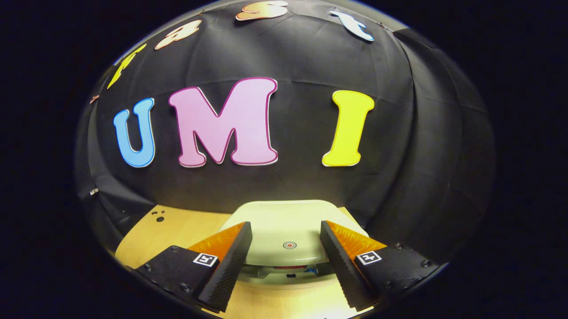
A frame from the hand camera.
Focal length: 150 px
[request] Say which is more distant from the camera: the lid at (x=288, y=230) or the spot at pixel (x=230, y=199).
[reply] The spot at pixel (x=230, y=199)
